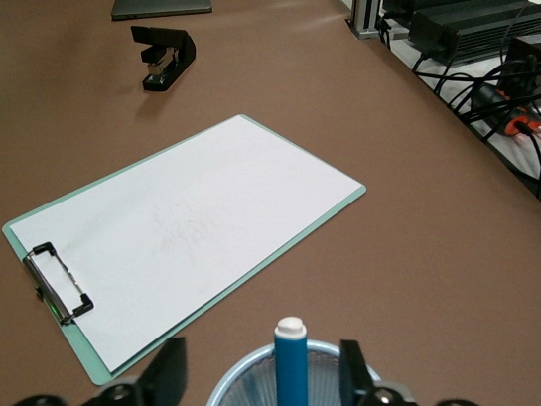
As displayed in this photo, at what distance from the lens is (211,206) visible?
403mm

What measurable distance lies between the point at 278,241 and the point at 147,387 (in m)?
0.252

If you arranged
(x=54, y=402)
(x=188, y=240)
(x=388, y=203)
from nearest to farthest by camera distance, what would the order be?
(x=54, y=402) → (x=188, y=240) → (x=388, y=203)

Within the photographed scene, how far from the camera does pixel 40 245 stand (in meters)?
0.362

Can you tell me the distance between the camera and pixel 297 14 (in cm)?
84.3

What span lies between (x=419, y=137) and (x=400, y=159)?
0.058 m

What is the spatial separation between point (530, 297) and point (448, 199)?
129 millimetres

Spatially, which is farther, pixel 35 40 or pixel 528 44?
pixel 35 40

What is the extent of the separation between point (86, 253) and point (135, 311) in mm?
88

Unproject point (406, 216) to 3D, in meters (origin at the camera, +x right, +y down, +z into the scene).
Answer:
(0.139, 0.014, 0.386)

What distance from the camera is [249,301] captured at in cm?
32.0

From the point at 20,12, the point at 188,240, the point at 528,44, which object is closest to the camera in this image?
the point at 188,240

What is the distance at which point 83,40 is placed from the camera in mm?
760

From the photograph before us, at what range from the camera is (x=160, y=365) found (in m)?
0.131

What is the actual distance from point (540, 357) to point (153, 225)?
35.1cm

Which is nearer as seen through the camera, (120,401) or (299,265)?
(120,401)

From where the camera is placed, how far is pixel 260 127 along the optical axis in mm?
514

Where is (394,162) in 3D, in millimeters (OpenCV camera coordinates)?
(148, -48, 452)

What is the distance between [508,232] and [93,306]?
1.268ft

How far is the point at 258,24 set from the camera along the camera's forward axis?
80.6 cm

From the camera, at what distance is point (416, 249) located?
13.90 inches

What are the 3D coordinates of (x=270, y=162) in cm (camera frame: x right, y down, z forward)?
(0.0, -4.8, 45.7)

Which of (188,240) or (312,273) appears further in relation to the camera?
(188,240)
